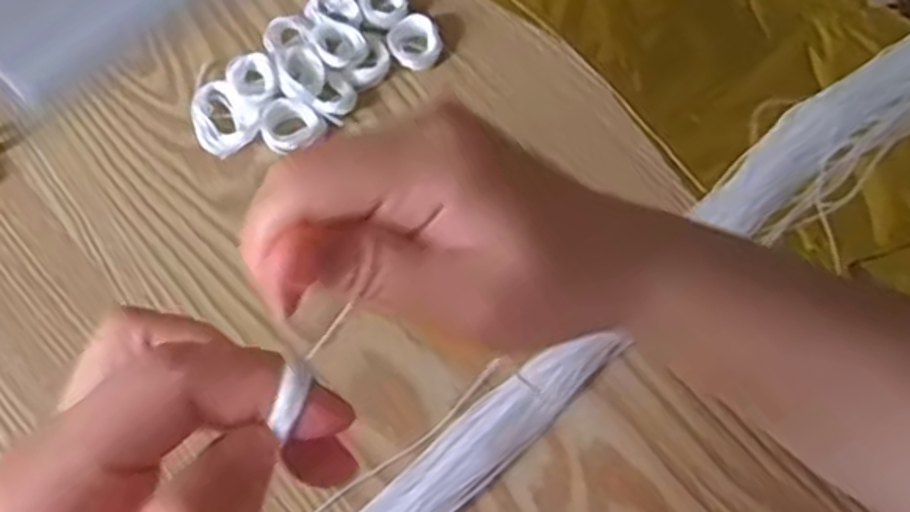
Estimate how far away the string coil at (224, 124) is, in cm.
44.0
